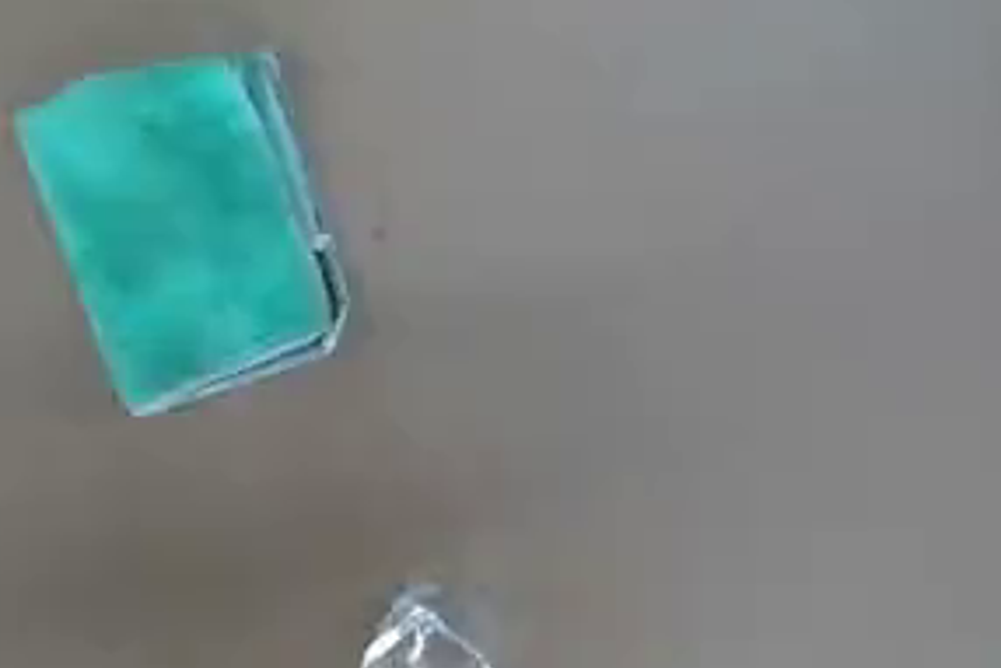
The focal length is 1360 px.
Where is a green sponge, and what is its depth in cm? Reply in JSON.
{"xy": [166, 166], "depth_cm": 59.8}
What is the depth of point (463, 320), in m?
0.619
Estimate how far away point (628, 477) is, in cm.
62.6
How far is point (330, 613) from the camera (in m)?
0.647
